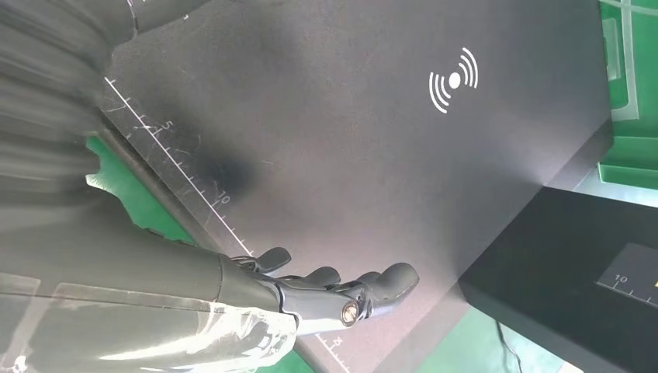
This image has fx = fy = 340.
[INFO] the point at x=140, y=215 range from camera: 19.6 cm
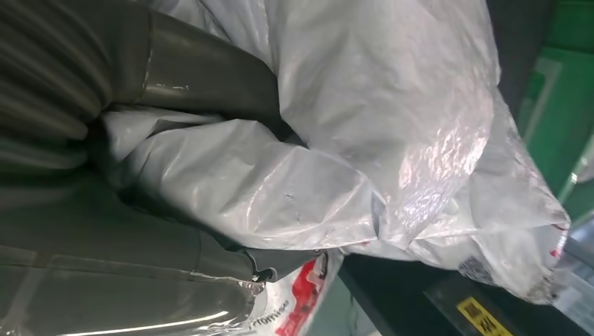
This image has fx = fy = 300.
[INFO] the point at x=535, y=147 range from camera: 41.2 cm
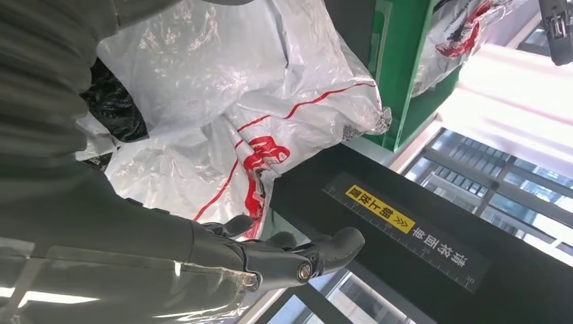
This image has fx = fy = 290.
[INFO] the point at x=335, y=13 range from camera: 40.8 cm
